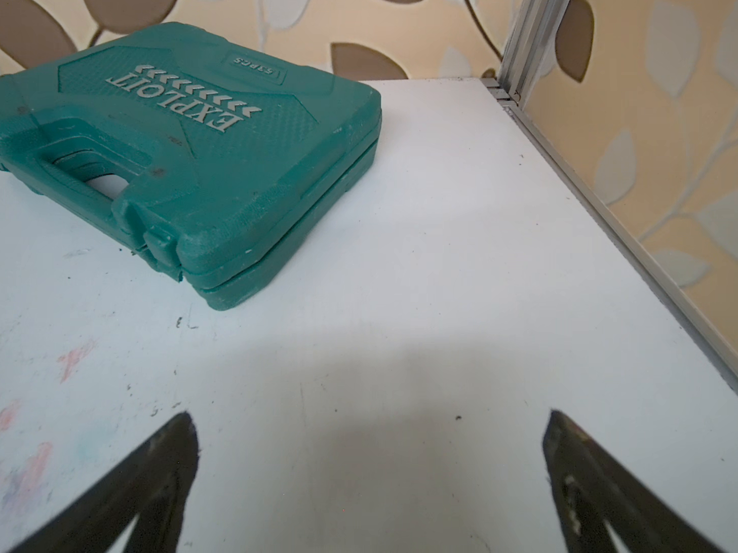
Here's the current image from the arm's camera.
[INFO] distance, fingertips to the teal plastic tool case seen at x=169, y=166: 0.17 m
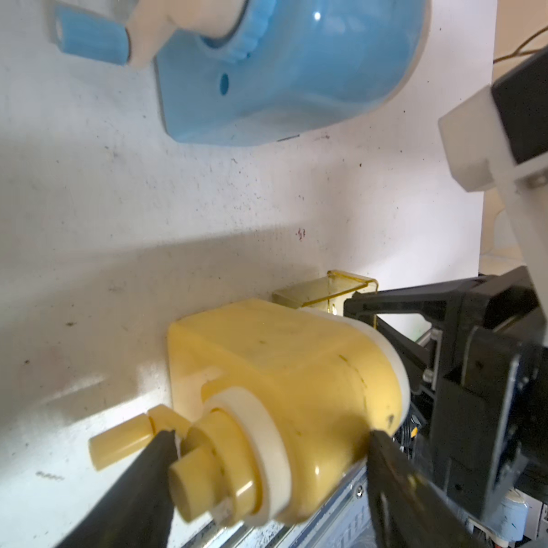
[INFO] distance, fingertips to the blue sharpener seen at x=287, y=71: 0.10 m
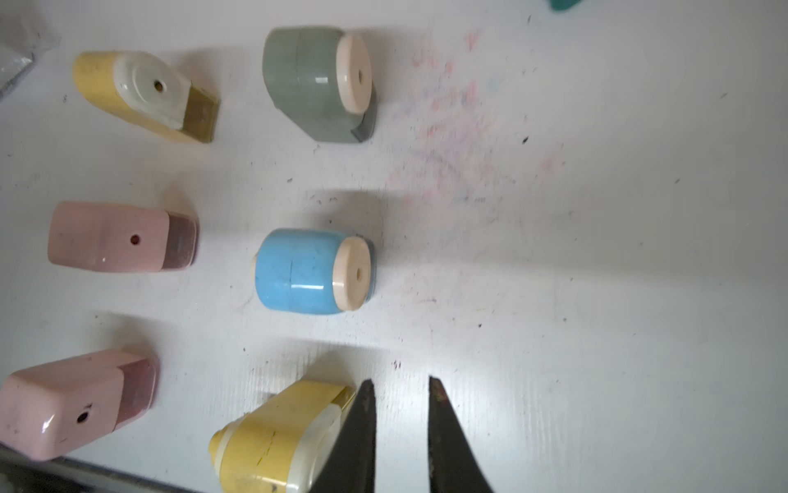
[INFO] distance, fingertips to the yellow pencil sharpener seen at x=277, y=436: 0.13 m
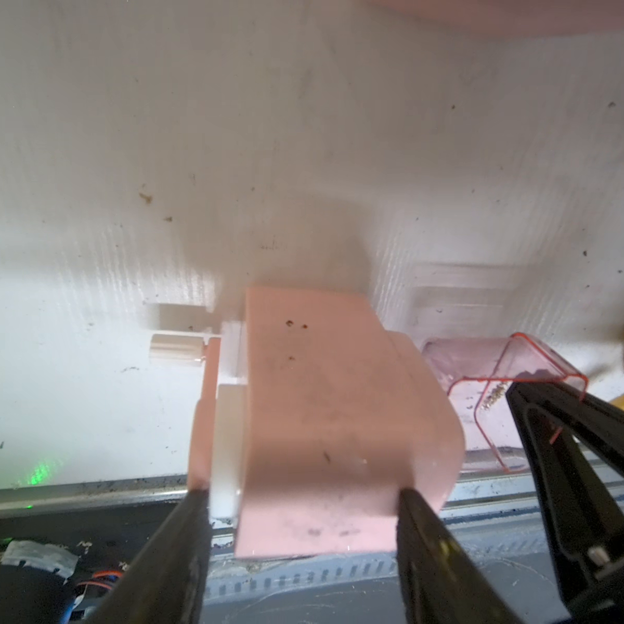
[INFO] distance, fingertips to the pink pencil sharpener seen at x=324, y=410: 0.03 m
